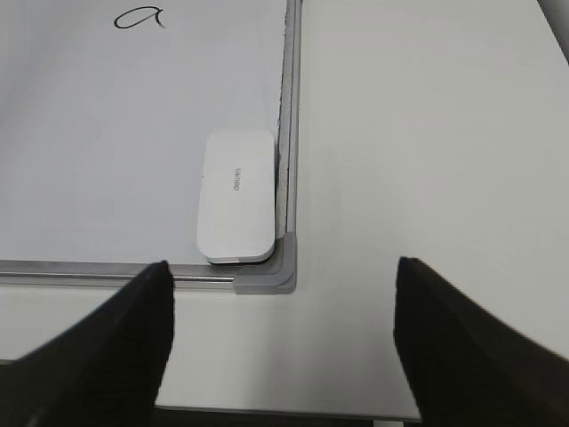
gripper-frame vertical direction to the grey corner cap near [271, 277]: down
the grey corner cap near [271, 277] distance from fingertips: 22 cm
